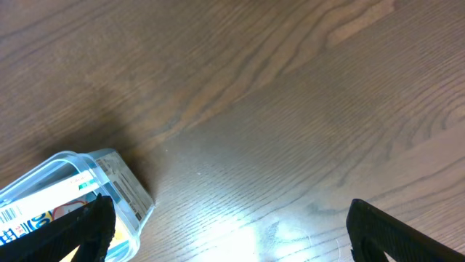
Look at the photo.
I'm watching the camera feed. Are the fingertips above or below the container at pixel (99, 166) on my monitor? In the photo, the fingertips are below the container at pixel (99, 166).
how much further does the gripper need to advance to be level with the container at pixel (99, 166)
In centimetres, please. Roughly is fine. About 15 centimetres, forward only.
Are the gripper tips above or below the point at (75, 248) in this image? The gripper tips appear above the point at (75, 248) in the image.
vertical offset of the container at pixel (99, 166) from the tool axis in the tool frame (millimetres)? It's 78 millimetres down.
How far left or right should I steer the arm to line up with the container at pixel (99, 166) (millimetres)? Around 151 millimetres left.
